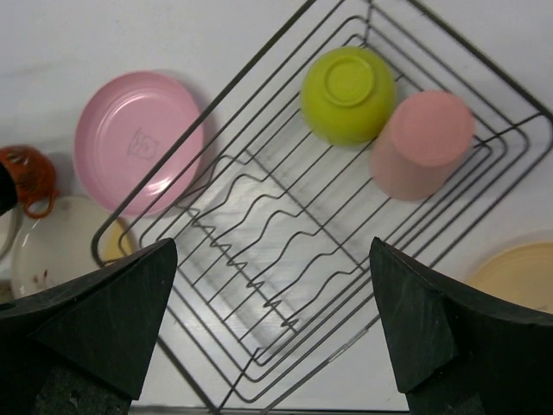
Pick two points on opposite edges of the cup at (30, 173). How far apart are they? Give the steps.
Physical size: about 10.0 cm
Opposite edges: (18, 145), (48, 212)
Size in the image = sqrt((48 - 18)^2 + (212 - 145)^2) = 73 px
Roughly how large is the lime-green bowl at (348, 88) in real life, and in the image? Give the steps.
Physical size: about 10.1 cm
Opposite edges: (347, 47), (347, 144)
Size in the image = 144 - 47 = 97 px
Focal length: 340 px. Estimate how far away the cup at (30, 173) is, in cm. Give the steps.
Distance = focal length * physical size / size in the image = 340 * 10.0 / 73 = 46.6 cm
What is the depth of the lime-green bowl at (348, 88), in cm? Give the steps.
Distance = focal length * physical size / size in the image = 340 * 10.1 / 97 = 35.4 cm
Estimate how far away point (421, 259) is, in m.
0.39
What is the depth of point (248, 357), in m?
0.43
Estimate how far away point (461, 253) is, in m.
0.39
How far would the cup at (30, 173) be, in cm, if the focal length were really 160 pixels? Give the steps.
Distance = focal length * physical size / size in the image = 160 * 10.0 / 73 = 21.9 cm
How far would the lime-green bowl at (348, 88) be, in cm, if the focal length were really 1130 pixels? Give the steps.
Distance = focal length * physical size / size in the image = 1130 * 10.1 / 97 = 117.7 cm
